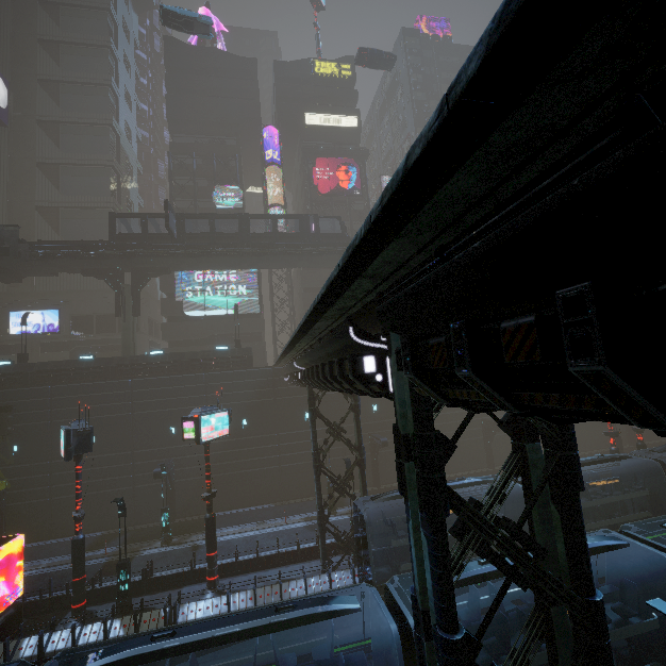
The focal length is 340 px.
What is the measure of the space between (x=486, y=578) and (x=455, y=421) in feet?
88.3

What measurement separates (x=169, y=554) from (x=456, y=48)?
2986 inches

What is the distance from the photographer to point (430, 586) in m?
5.51

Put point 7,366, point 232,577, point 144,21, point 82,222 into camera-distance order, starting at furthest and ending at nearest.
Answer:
point 144,21, point 82,222, point 7,366, point 232,577

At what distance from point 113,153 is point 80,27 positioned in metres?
18.7

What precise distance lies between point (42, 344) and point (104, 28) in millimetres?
45751

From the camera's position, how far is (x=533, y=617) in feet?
21.8

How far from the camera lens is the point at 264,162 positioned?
45679mm

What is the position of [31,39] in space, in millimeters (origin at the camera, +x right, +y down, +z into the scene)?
(-40762, -39558, 46073)

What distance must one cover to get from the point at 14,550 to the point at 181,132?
4719 cm

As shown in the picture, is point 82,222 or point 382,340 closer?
point 382,340

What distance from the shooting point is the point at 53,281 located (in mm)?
42563

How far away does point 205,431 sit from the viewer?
17893 mm

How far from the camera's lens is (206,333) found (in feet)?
135

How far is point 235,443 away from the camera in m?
30.0

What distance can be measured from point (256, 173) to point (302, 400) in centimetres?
4447

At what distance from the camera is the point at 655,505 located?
714 inches

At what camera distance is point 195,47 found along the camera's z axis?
45.9 m

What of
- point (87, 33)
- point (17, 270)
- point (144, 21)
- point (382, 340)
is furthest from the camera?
point (144, 21)

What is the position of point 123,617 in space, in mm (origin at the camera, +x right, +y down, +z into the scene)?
(-9501, 12923, 15331)

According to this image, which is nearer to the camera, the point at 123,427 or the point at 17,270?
the point at 123,427

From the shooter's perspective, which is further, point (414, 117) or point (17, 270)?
point (414, 117)

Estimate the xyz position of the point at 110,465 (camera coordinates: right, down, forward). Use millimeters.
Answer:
(-18476, 10977, 28043)
